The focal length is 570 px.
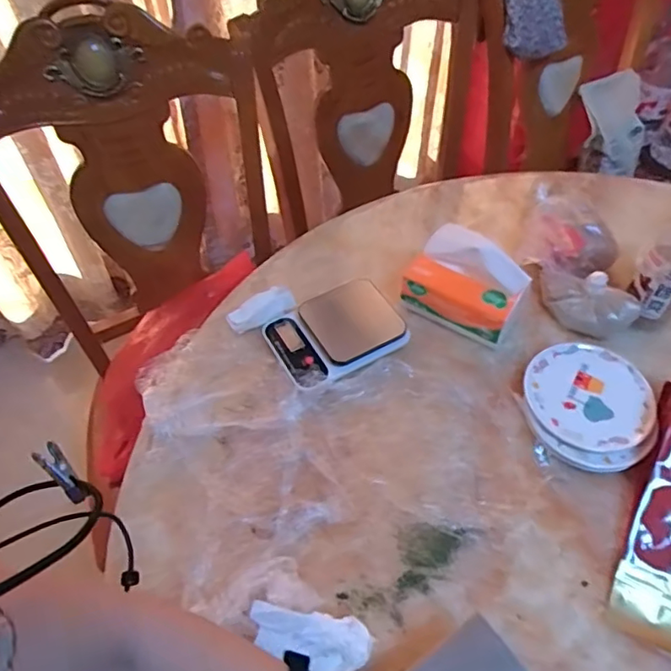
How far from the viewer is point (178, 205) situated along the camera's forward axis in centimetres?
98.6

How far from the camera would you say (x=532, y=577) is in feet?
2.033

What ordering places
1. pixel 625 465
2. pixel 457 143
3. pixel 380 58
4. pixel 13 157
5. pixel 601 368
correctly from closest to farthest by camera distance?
1. pixel 625 465
2. pixel 601 368
3. pixel 380 58
4. pixel 13 157
5. pixel 457 143

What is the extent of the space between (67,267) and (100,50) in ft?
2.558

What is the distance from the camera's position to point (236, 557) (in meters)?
0.641

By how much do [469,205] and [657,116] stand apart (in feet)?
3.355

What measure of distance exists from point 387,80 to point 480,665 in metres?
1.026

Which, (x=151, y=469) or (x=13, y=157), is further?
(x=13, y=157)

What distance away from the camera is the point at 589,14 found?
49.40 inches

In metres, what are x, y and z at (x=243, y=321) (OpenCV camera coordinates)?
(-0.132, -0.019, 0.815)

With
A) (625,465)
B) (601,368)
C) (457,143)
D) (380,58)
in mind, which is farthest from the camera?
(457,143)

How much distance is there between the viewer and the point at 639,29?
1.309m

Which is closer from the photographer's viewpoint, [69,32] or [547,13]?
[69,32]

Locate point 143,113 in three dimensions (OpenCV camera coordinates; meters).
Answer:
(-0.302, -0.349, 0.892)

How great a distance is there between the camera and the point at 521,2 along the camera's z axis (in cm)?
105.9

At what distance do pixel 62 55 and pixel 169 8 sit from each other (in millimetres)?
517

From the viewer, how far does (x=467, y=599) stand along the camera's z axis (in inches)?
24.01

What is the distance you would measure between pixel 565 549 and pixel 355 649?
0.847 ft

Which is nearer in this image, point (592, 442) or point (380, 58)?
point (592, 442)

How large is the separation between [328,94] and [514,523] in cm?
87.3

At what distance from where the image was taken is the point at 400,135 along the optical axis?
124.2 cm

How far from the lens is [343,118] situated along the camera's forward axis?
112.0 cm

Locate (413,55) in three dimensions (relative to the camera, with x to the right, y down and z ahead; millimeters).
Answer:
(208, -750, 1519)
